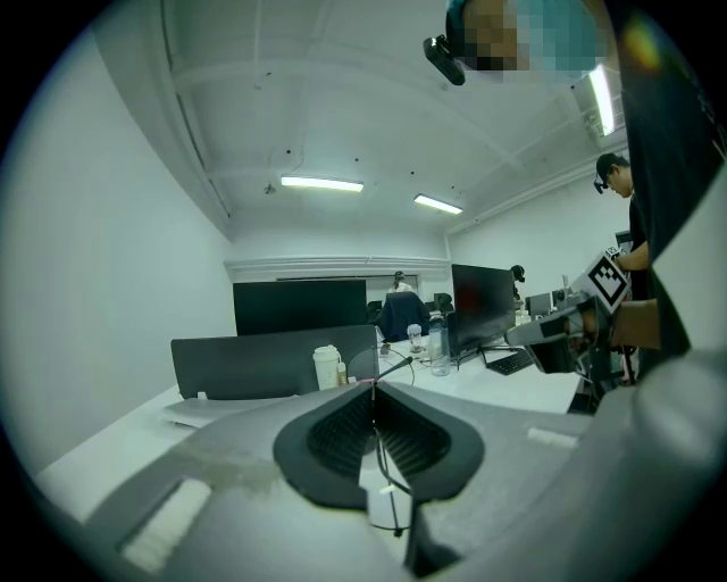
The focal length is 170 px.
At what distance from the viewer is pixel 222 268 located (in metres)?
2.40

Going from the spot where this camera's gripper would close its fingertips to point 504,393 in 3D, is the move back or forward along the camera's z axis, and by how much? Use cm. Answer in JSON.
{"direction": "forward", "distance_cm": 31.3}

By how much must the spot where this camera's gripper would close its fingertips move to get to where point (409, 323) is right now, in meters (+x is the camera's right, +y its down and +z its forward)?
(0.367, 0.206, 1.381)

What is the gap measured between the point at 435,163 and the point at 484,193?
1.50m

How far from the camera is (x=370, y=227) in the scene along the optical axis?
3627mm

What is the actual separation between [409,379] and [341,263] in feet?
9.70

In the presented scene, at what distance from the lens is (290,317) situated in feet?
2.35

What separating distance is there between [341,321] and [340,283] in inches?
7.10

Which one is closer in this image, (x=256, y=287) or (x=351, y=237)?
(x=256, y=287)

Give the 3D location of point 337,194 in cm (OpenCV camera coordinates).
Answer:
(-56.1, -190.1, 298.5)

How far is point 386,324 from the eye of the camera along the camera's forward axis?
4.699 feet

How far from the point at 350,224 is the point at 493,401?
3701 millimetres

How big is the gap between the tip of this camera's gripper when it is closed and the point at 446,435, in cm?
6.6

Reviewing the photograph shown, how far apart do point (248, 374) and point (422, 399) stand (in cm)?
66.8

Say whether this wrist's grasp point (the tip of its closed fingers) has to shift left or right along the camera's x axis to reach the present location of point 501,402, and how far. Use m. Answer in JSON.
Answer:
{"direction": "right", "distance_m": 0.394}

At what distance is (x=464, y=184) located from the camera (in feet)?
8.96

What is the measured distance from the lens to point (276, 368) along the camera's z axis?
54.9 centimetres

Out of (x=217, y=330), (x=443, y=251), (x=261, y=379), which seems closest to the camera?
(x=261, y=379)

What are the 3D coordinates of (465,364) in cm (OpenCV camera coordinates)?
(47.4, 34.0, 73.5)

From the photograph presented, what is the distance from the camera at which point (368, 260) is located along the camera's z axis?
136.21 inches

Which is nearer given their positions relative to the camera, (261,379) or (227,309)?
(261,379)

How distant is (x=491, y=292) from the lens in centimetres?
75.8

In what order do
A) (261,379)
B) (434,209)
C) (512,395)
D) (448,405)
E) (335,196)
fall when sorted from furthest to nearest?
(434,209) > (335,196) > (261,379) > (512,395) > (448,405)

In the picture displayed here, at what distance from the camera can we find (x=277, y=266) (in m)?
3.04

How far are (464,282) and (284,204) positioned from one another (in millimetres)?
3573

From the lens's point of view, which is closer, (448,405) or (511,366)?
(448,405)

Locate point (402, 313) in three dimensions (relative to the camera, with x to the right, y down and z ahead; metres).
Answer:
(0.313, 0.168, 1.495)
